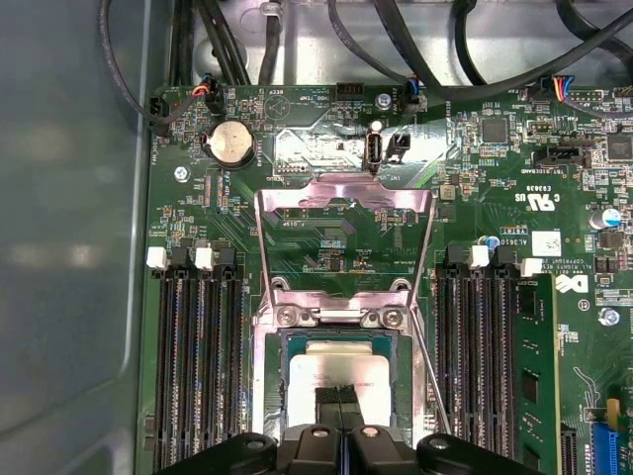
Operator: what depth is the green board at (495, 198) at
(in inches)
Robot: I'd estimate 7.1 in.
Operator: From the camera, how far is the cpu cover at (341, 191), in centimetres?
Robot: About 17.8 cm from the camera.
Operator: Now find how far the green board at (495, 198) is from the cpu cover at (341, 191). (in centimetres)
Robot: Looks like 7.1 cm.
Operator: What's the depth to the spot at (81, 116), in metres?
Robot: The spot at (81, 116) sits about 0.139 m away.
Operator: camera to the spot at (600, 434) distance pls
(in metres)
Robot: It's roughly 0.165 m from the lens.
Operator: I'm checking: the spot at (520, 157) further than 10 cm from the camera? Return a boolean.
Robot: true
